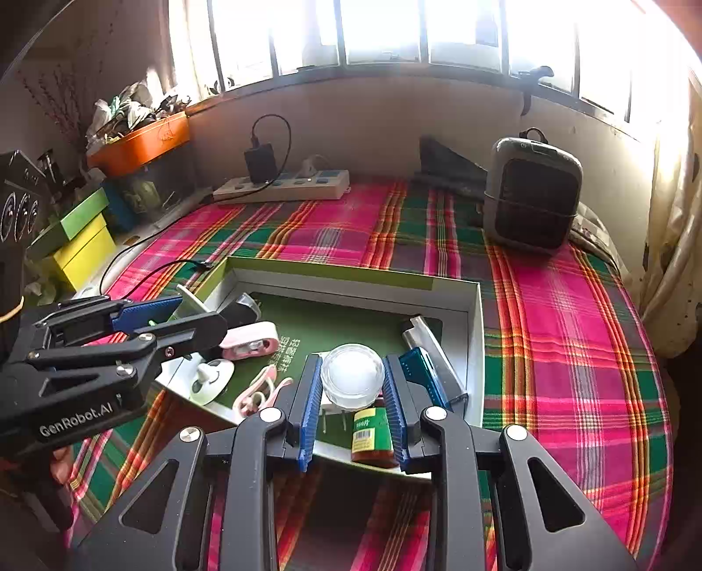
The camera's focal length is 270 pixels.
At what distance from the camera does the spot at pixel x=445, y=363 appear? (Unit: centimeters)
17.7

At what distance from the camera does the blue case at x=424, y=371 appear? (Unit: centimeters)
16.3

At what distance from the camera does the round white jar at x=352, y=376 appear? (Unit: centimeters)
10.7

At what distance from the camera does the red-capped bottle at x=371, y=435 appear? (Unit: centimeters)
12.9

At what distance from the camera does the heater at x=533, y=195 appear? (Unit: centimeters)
22.9

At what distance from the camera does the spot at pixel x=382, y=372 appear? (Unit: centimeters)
10.9

